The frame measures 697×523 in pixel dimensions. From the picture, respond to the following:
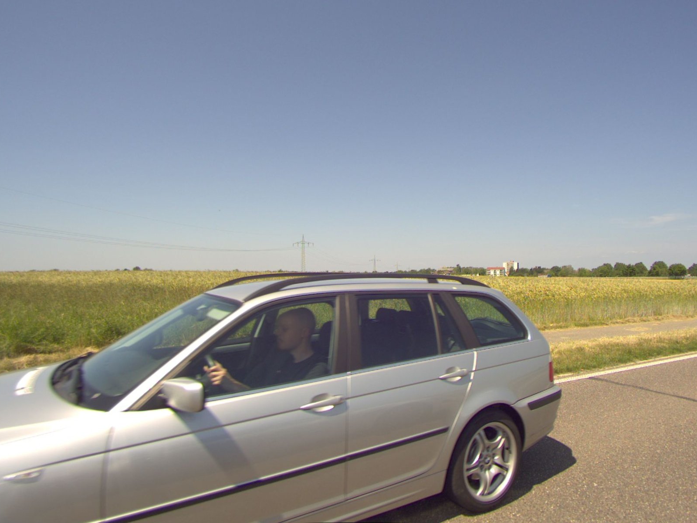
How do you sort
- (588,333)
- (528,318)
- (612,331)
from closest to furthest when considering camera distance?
(528,318) → (588,333) → (612,331)

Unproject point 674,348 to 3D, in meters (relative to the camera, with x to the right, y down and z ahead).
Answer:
(6.56, 1.65, 8.27)

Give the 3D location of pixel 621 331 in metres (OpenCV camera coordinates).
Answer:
(2.42, 0.58, 3.65)

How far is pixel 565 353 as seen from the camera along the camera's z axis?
3139mm

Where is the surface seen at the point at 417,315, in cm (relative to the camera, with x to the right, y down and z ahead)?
(75, 53, 433)

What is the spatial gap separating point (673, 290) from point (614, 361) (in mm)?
23112

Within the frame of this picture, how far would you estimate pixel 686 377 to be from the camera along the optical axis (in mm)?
5928

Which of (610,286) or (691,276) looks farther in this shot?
(691,276)

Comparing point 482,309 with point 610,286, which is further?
point 610,286

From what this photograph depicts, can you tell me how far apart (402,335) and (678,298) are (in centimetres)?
2387

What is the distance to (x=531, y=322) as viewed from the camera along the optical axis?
3083mm

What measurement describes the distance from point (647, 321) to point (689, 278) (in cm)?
1191

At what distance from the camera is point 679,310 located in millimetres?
19300

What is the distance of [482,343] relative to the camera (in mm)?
3136

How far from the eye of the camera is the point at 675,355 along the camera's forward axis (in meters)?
7.39

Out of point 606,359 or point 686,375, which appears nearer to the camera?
point 606,359

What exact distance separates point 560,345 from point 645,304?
20746 mm

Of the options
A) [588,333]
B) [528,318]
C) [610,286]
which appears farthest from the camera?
[610,286]

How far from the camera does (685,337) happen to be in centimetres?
906

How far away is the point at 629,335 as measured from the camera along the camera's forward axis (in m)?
3.64

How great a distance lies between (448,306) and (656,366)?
5611 millimetres

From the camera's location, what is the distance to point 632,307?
19.3 metres

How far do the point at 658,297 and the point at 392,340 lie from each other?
22.2 meters
